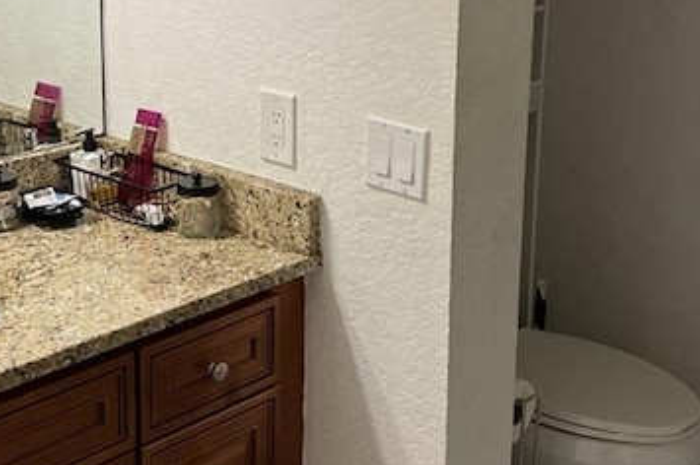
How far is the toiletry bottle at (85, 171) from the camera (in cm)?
236.5
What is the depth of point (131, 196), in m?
2.293
